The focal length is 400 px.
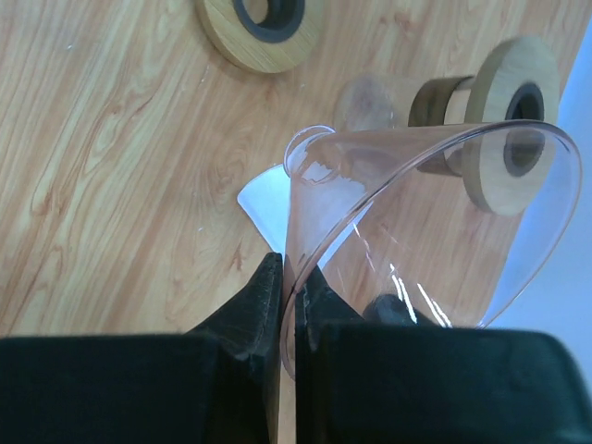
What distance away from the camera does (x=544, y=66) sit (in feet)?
0.916

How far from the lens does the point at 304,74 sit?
0.328 meters

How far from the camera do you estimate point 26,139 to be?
216 millimetres

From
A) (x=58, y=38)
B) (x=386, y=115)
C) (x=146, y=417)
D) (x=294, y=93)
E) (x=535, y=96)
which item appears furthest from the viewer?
(x=386, y=115)

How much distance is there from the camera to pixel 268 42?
27.3 centimetres

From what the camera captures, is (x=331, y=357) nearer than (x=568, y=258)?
Yes

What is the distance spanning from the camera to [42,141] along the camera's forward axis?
0.725ft

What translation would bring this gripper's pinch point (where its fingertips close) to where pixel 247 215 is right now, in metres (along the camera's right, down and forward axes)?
(-0.030, -0.023, 0.169)

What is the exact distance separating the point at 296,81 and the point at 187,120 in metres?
0.102

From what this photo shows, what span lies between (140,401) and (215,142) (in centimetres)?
27.3

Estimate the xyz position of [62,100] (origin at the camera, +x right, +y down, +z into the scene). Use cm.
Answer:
(-13.4, -7.0, 22.3)

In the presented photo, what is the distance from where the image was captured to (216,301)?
12.58 inches

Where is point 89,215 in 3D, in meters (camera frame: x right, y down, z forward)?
(-0.130, -0.004, 0.245)

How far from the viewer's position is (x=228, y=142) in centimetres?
29.6

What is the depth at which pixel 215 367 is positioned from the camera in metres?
0.034

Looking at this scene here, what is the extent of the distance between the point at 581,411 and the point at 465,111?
0.876ft

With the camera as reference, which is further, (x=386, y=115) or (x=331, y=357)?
(x=386, y=115)

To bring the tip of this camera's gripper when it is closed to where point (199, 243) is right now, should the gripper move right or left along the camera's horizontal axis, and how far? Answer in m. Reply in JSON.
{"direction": "left", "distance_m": 0.064}

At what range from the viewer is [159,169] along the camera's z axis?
0.878 feet

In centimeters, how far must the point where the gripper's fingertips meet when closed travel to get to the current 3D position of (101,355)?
11.7

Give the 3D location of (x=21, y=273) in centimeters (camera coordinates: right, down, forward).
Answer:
(-16.2, 3.0, 22.8)

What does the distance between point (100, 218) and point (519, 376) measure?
0.261m

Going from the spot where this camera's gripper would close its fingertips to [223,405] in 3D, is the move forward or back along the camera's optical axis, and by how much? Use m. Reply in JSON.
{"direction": "back", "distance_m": 0.110}

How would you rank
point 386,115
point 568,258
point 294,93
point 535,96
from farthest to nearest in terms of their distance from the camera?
point 568,258, point 386,115, point 294,93, point 535,96

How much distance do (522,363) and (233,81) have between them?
0.288 meters

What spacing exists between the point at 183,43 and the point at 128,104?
5.6 centimetres
